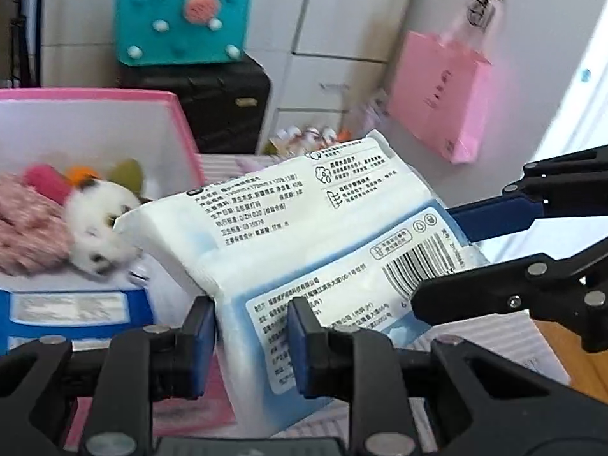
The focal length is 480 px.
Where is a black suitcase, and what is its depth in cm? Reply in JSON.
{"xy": [225, 98], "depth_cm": 108.2}
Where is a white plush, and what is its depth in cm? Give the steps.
Pixel: (94, 205)
Endpoints: (101, 180), (102, 273)
Apparent span = sqrt((102 - 101)^2 + (273 - 180)^2) = 93 px
Physical span ≈ 7.5 cm
Distance from the camera = focal length * physical span / apparent span = 480 * 7.5 / 93 = 38.7 cm
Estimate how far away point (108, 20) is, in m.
1.085
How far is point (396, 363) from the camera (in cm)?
8.9
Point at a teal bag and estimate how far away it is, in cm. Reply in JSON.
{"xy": [175, 14], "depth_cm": 95.4}
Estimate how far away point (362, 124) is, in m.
1.474
